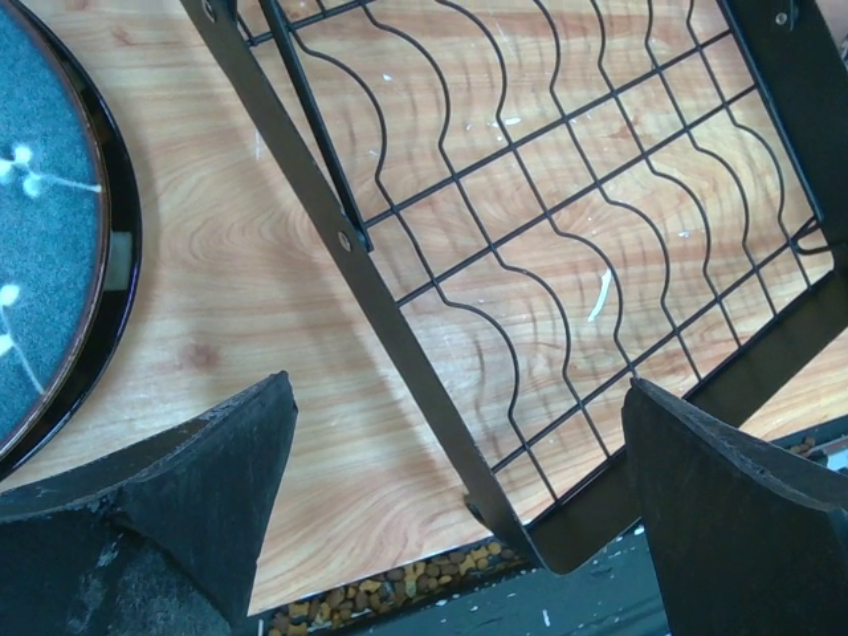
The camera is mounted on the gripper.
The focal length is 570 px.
**Seen in this image, does the gripper lie left or right of the dish rack seen at (595, 186)?**
left

**Moving the gripper 3 inches ahead, are its fingertips left short of the dish rack seen at (595, 186)?**
Yes

